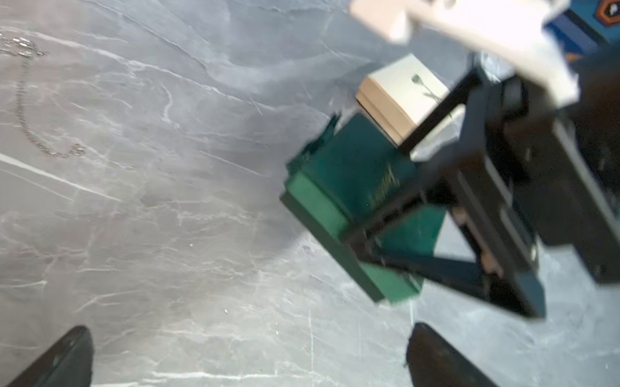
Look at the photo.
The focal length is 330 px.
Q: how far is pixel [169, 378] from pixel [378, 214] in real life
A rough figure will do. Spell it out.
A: seventeen centimetres
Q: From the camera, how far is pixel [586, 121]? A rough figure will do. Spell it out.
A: fourteen centimetres
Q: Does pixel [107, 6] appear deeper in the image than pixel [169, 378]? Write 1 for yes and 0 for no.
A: 1
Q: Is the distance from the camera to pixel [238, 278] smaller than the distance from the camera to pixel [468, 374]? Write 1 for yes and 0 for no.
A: 0
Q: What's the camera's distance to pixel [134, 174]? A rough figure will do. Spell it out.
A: twenty-five centimetres
